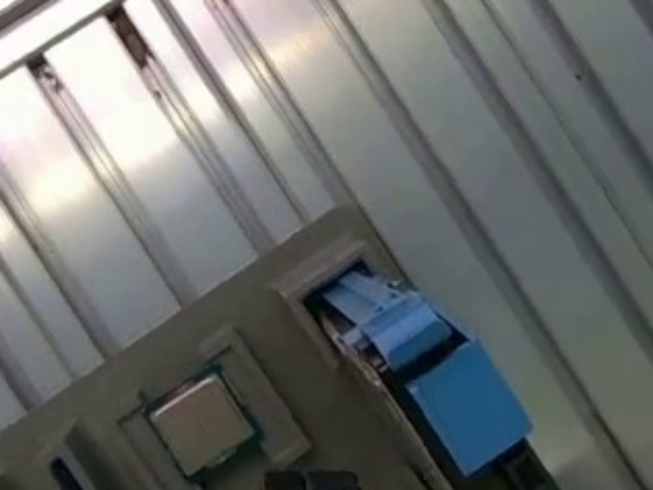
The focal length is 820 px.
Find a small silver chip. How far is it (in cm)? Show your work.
Location: (201, 424)
Edge pixels: (168, 447), (237, 402)
Size in pixels = sqrt((237 - 168)^2 + (447 - 402)^2) = 82 px
Real size ≈ 3.3 cm
Distance = focal length * real size / size in pixels = 820 * 3.3 / 82 = 33.0 cm
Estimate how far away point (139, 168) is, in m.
0.354
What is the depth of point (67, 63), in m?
0.354
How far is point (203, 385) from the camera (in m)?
0.331
